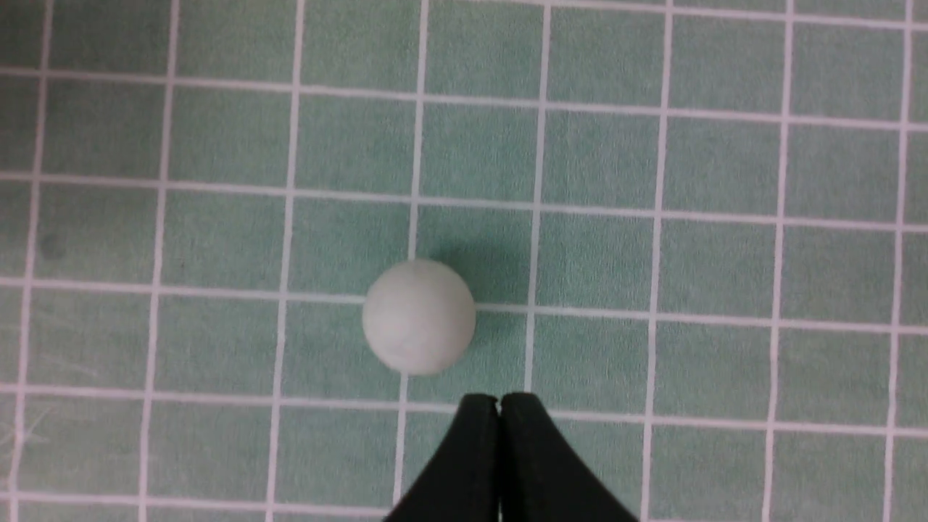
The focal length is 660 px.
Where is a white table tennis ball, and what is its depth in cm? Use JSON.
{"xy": [420, 312], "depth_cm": 21.6}
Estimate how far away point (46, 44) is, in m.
0.252
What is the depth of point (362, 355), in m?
0.255
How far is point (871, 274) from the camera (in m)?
0.263
